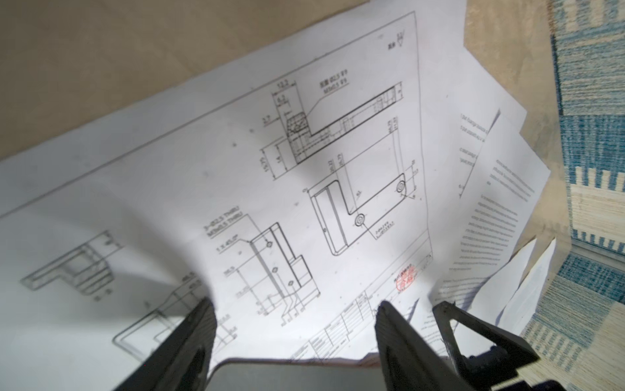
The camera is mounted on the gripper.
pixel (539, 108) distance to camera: 22.5cm
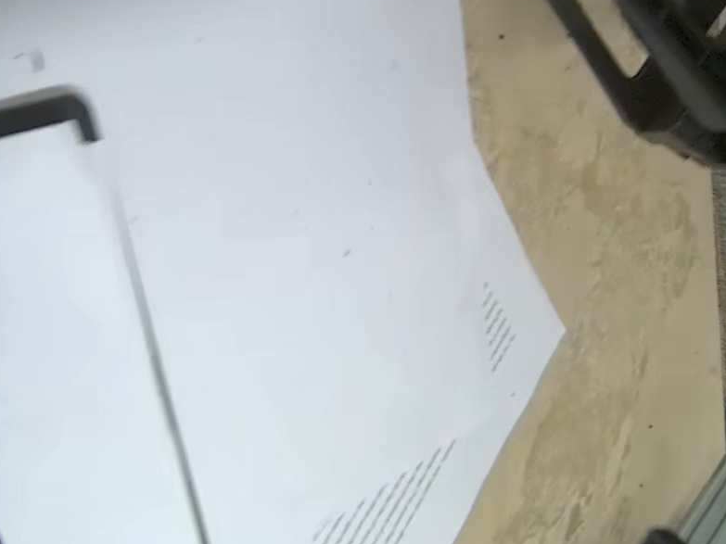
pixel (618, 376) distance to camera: 41.2cm
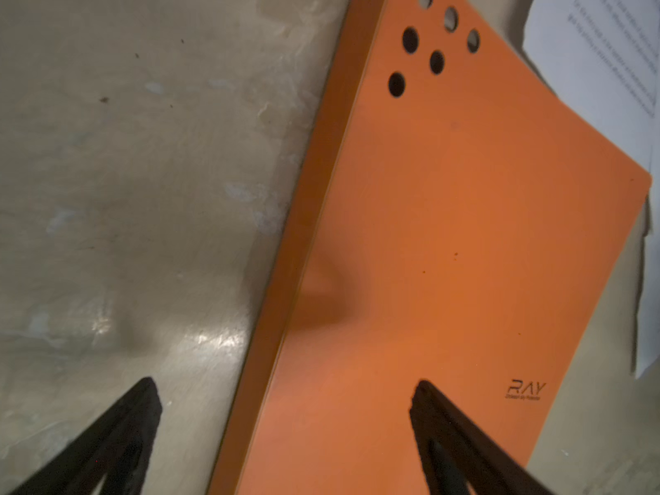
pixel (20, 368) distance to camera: 8.7cm
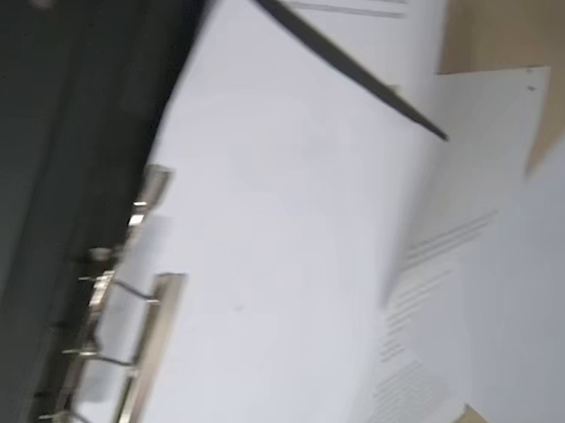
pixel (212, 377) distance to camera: 22.8cm
